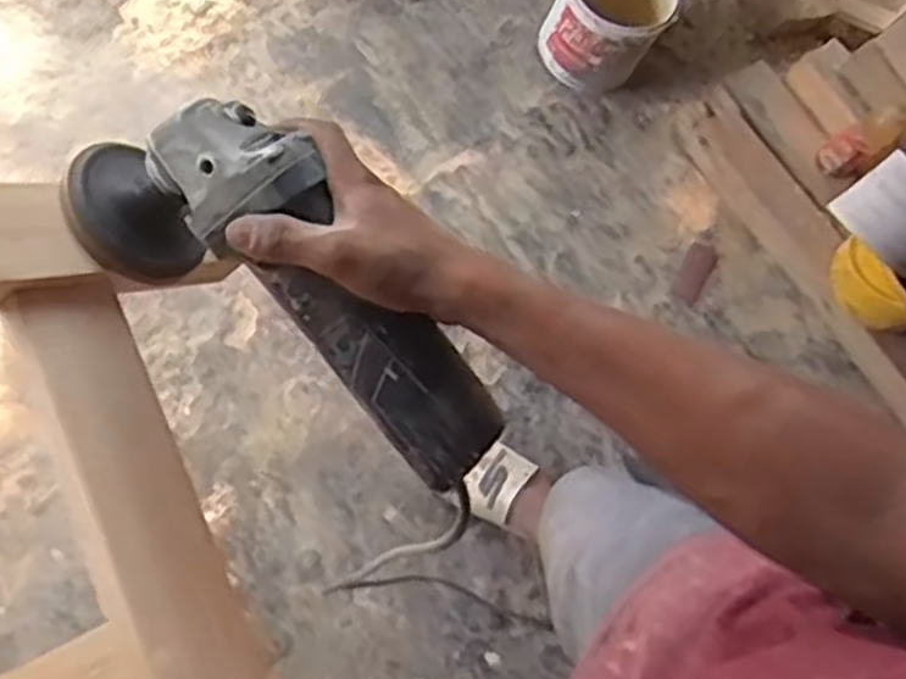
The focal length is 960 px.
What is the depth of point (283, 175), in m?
0.49
